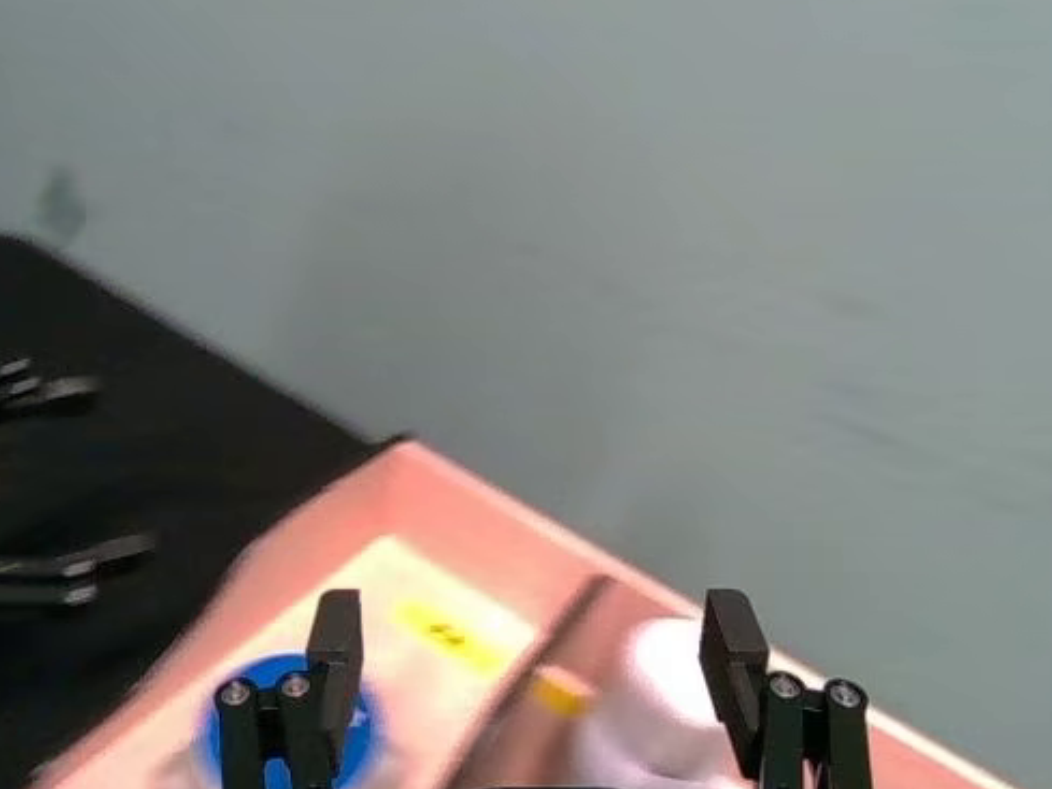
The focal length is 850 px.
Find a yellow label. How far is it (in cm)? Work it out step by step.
Position in the image: (444, 633)
Opposite edges: (401, 603), (500, 669)
Size in the image = √((500 - 401)² + (669 - 603)²) = 119 px
Physical size ≈ 5.1 cm
Depth = focal length × physical size / size in the image = 850 × 5.1 / 119 = 36.4 cm
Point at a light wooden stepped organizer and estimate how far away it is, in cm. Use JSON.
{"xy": [467, 579], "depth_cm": 38.2}
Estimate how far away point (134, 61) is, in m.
0.609
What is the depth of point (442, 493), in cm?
37.3
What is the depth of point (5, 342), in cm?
61.0
